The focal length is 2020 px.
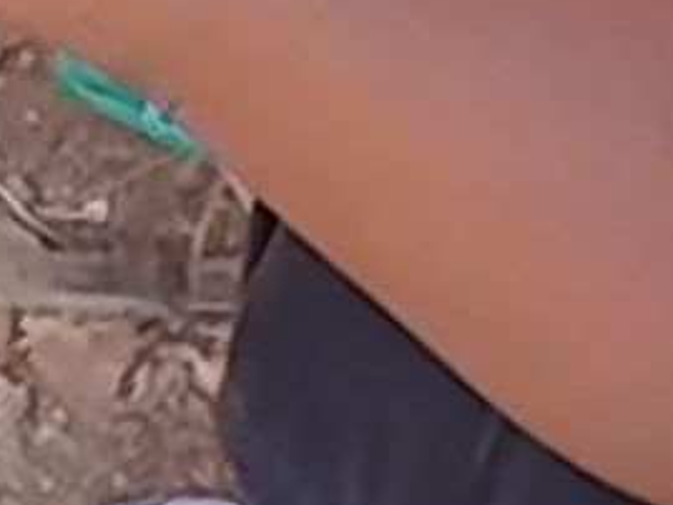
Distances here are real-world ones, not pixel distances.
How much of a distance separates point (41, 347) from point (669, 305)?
1.825ft

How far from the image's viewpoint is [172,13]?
34.4 centimetres

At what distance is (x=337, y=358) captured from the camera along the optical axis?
0.432 m

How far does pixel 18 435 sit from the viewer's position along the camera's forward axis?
86.0 cm

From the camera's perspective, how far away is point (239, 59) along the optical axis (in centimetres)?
34.5

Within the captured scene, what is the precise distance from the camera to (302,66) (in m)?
0.342

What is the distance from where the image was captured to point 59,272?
871 mm

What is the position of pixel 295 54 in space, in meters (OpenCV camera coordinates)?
(-0.007, -0.033, 0.341)

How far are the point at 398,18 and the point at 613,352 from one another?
0.226 feet

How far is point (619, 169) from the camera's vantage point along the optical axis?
33.2cm

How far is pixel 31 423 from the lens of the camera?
863 millimetres

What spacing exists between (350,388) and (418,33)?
0.119m

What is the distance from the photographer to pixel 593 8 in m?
0.325

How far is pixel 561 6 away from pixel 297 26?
4.5cm

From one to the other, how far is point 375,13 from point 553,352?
68 millimetres

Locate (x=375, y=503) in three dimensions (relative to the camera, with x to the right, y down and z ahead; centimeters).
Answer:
(0.8, 5.5, 43.7)

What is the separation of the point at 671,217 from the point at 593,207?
0.013 meters

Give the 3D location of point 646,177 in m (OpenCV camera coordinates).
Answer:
(0.051, -0.012, 0.331)
